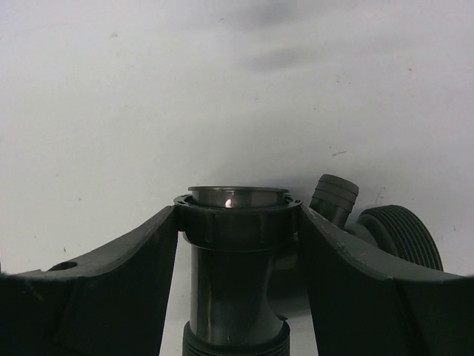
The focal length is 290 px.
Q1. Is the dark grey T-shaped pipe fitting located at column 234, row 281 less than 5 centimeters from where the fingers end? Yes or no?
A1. Yes

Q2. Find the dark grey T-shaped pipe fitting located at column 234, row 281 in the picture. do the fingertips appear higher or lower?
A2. Higher

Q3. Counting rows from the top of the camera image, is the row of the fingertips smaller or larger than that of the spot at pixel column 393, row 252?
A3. Smaller

